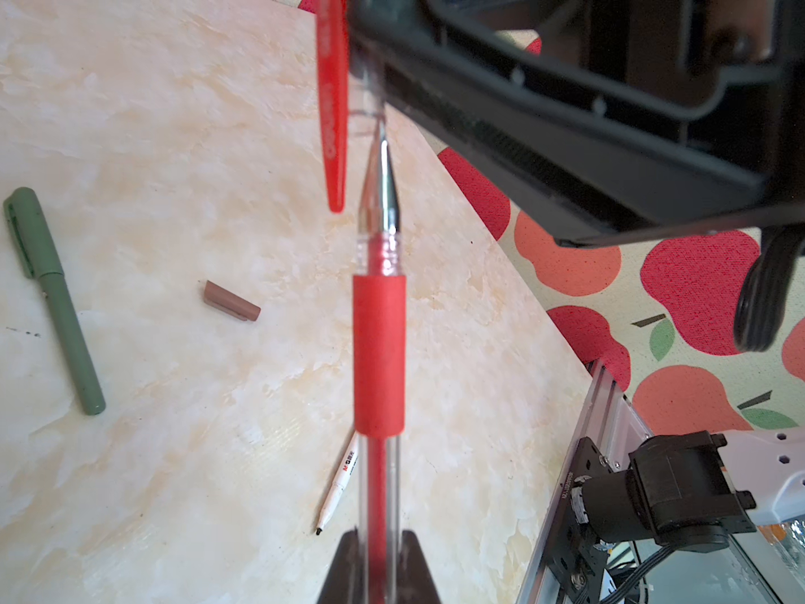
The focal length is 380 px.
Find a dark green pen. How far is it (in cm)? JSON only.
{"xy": [25, 217], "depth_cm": 22.3}
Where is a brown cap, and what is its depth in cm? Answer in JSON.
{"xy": [229, 302], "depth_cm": 27.9}
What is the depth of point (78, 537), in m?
0.18
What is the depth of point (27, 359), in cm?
20.3
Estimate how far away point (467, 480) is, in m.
0.35
